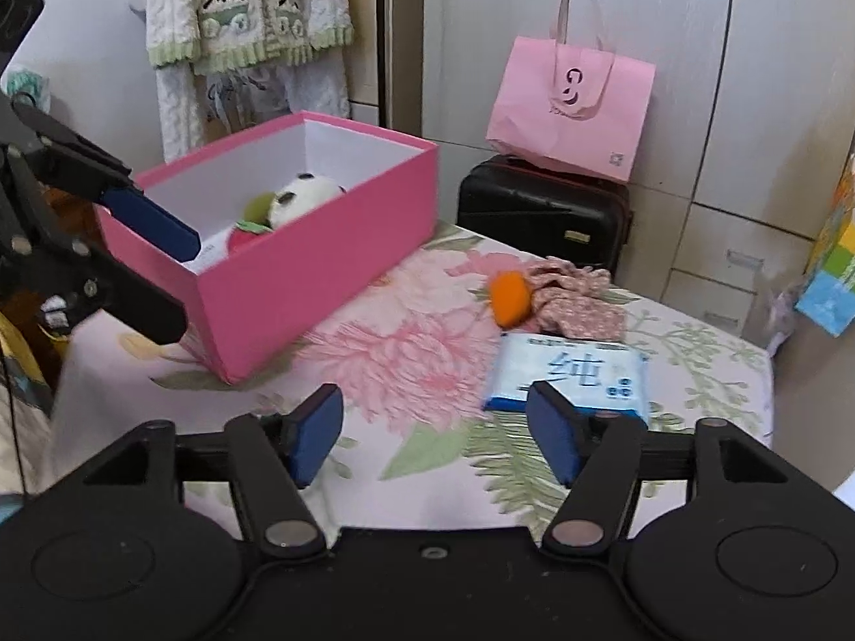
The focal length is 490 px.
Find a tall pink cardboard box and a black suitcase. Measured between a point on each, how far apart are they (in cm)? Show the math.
Tall pink cardboard box: pixel (253, 300), depth ≈ 33.8 cm
Black suitcase: pixel (572, 218), depth ≈ 92.5 cm
Offset in the image plane ≈ 43.0 cm
Depth offset = 92.5 - 33.8 = 58.7 cm
Total distance = sqrt(offset in the image plane^2 + depth offset^2) = sqrt(43.0^2 + 58.7^2) = 72.8 cm
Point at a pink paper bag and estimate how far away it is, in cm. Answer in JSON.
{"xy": [572, 106], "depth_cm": 91.0}
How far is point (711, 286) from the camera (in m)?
1.09
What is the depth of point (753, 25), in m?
0.73
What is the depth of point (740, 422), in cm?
33.1
